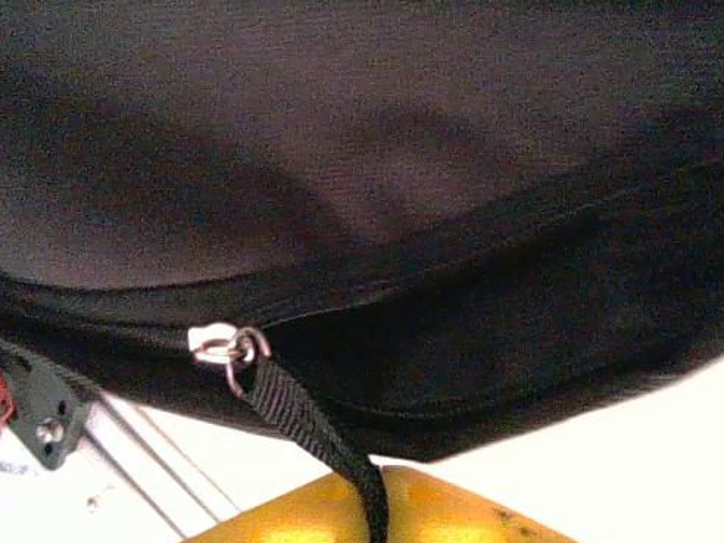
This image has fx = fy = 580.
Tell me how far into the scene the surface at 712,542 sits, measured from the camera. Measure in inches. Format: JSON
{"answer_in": 6.8}

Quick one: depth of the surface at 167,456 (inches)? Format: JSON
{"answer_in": 11.5}

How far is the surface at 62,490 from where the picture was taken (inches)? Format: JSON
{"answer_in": 13.7}

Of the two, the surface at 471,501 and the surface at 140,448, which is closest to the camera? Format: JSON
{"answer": "surface at 471,501"}

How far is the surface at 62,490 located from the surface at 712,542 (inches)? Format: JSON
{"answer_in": 13.4}

